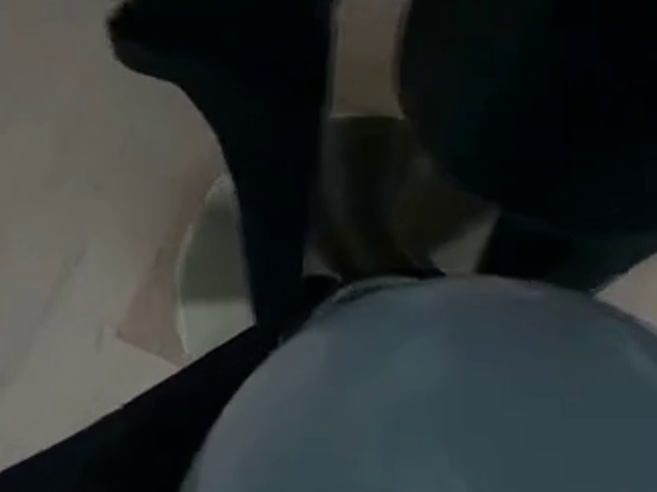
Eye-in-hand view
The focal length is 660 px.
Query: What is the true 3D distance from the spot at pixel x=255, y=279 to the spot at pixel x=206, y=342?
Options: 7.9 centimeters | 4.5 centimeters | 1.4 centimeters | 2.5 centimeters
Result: 7.9 centimeters
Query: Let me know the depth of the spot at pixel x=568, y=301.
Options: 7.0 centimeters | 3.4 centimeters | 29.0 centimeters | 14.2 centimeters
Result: 7.0 centimeters
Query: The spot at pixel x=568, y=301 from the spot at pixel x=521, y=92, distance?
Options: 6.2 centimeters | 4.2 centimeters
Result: 4.2 centimeters
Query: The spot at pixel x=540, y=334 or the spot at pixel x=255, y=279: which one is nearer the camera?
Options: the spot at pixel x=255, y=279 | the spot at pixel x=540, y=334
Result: the spot at pixel x=540, y=334
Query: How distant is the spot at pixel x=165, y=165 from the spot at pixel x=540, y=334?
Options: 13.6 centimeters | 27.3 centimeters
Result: 13.6 centimeters
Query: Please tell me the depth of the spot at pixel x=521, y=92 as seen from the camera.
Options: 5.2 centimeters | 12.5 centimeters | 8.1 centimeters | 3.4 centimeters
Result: 3.4 centimeters
